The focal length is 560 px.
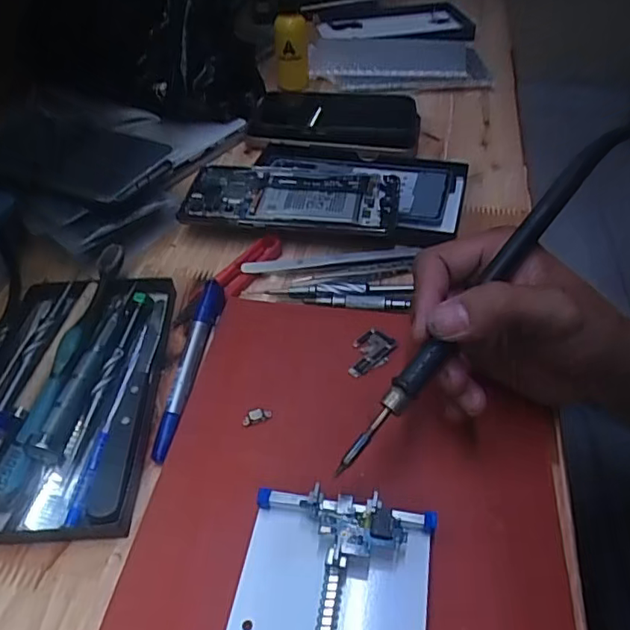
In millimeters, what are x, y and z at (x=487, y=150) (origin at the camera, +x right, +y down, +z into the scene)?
(155, -148, 501)

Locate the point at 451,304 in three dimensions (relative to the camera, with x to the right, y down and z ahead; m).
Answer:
(0.061, -0.004, 0.249)

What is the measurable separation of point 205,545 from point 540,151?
1.079 metres

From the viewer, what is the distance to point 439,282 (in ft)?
0.877

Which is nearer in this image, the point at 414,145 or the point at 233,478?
the point at 233,478

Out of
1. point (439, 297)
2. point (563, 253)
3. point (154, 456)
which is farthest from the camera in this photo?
point (563, 253)

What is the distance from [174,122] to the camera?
0.508 metres

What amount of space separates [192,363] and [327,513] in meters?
0.129

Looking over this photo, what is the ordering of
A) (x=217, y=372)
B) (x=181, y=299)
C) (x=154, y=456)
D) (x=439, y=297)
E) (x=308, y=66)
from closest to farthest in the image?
(x=439, y=297) < (x=154, y=456) < (x=217, y=372) < (x=181, y=299) < (x=308, y=66)

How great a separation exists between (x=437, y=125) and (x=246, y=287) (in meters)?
0.312

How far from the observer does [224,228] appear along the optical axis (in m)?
0.409

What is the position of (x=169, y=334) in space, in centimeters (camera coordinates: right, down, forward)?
(-9.4, 1.2, 36.0)

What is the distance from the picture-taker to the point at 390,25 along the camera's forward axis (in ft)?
2.043

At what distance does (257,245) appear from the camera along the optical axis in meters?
0.406

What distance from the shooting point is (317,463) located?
0.288 meters

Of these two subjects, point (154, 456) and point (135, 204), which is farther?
point (135, 204)

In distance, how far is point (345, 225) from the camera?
1.291 feet

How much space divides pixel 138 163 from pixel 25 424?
0.834ft

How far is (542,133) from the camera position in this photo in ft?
3.546

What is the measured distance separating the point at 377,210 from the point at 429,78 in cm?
22.0

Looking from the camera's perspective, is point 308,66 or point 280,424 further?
point 308,66

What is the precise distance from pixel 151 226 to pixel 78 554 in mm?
232

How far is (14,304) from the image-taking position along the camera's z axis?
0.394 m
